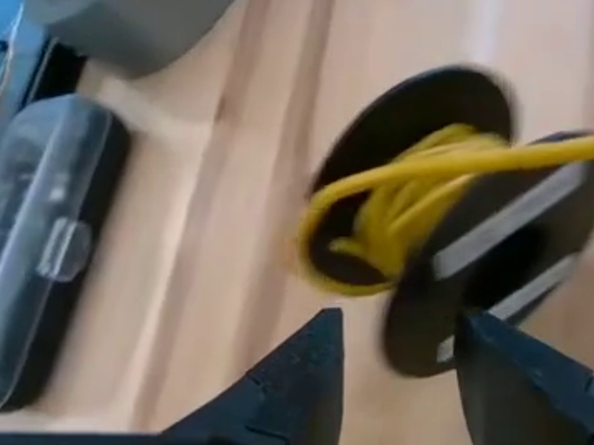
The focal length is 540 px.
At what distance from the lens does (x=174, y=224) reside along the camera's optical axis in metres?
0.25

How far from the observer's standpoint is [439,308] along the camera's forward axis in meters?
0.12

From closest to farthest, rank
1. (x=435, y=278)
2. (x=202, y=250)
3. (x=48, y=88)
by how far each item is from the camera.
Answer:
(x=435, y=278)
(x=202, y=250)
(x=48, y=88)

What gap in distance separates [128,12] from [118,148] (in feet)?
0.22

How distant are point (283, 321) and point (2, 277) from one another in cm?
14.6

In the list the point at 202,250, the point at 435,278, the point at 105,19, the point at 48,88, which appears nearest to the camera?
the point at 435,278

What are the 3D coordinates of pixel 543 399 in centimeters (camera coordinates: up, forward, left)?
(-2.2, 6.4, -3.1)

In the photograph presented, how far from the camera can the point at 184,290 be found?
0.760 feet

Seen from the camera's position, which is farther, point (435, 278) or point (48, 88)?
point (48, 88)

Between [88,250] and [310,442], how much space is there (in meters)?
0.23

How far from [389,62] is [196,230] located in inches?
4.30

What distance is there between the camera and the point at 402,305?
0.369ft

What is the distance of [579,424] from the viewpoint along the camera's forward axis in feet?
0.19

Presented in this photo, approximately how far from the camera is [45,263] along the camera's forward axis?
257 millimetres

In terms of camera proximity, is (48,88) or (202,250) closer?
(202,250)

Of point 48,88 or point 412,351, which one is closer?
point 412,351

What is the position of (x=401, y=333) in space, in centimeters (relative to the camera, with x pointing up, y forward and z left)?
(-2.5, 11.9, -2.4)

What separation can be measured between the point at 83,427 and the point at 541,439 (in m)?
0.22

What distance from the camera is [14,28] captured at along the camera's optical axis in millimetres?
2943

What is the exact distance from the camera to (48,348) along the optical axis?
25.8 cm

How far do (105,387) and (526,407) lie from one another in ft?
0.69

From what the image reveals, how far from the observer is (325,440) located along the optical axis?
7.9 cm

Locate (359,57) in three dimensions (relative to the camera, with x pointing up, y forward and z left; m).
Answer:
(0.068, 0.223, -0.026)
